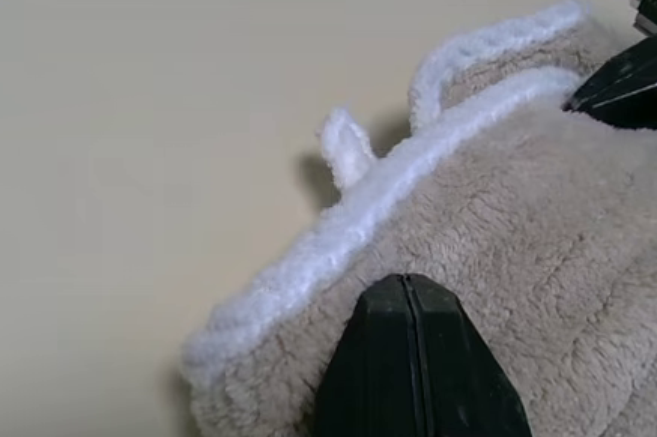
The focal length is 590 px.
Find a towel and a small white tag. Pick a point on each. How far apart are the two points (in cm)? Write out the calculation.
Towel: at (647, 290), depth ≈ 15.8 cm
Small white tag: at (346, 147), depth ≈ 17.7 cm
Offset across the image ≈ 9.1 cm
Depth offset = 17.7 - 15.8 = 1.9 cm
Total distance = sqrt(offset across the image^2 + depth offset^2) = sqrt(9.1^2 + 1.9^2) = 9.3 cm
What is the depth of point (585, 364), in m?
0.145
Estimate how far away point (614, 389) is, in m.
0.140
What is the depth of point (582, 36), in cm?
23.6
